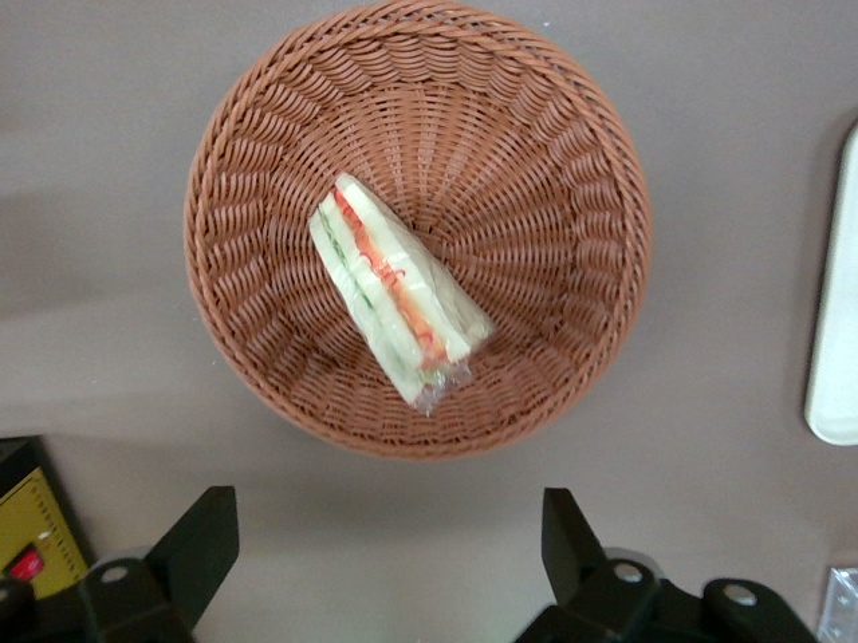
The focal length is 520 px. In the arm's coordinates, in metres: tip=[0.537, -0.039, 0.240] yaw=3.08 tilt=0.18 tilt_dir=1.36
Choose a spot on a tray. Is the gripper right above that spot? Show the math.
Tray: pixel (834, 308)
Where the gripper would land: (414, 349)
Gap right in the image ≈ 0.311 m
Gap up in the image ≈ -0.016 m (measured in the arm's xy plane; from this camera angle, the point appears above the landing spot)
Image right, in the arm's axes = (cos(yaw), sin(yaw)) = (cos(3.08), sin(3.08)) = (-0.998, 0.062)
Image up, in the arm's axes = (-sin(yaw), cos(yaw)) = (-0.062, -0.998)
Move = gap right × image right + gap up × image up = 0.311 × (-0.998, 0.062) + (-0.016) × (-0.062, -0.998) = (-0.309, 0.035) m
Goal = tip + move = (0.537, -0.039) + (-0.309, 0.035) = (0.228, -0.004) m
Distance to move = √((-0.309)² + 0.035²) = 0.311 m
Lined up (within 0.02 m)? 0.311 ≥ 0.02, so no
